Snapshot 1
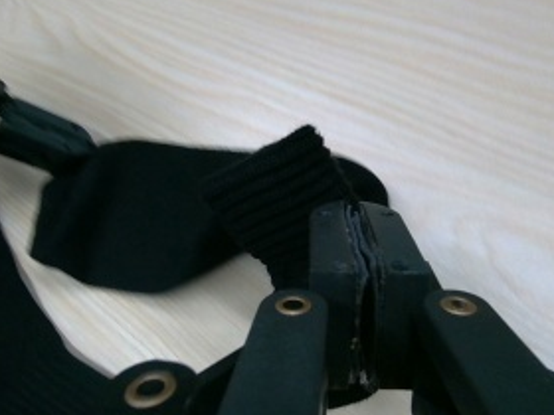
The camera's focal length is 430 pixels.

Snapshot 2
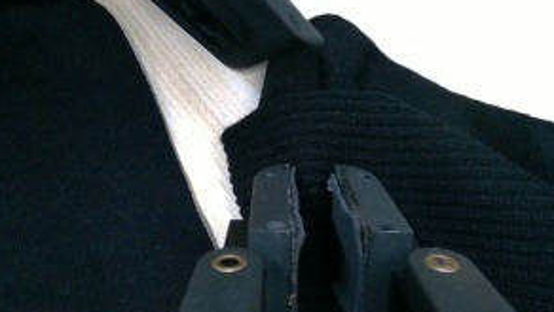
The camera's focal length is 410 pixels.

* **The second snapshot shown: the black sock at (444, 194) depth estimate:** 3.8 inches
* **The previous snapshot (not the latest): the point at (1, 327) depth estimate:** 7.8 inches
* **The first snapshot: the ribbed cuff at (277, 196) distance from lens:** 4.7 inches
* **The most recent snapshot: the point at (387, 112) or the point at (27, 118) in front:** the point at (387, 112)
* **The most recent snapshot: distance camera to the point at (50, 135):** 5.4 inches
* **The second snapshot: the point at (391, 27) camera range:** 6.1 inches
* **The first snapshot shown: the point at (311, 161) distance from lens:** 4.4 inches
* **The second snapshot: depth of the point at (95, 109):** 5.5 inches
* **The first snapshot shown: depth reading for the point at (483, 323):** 2.5 inches
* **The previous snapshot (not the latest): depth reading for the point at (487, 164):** 7.5 inches
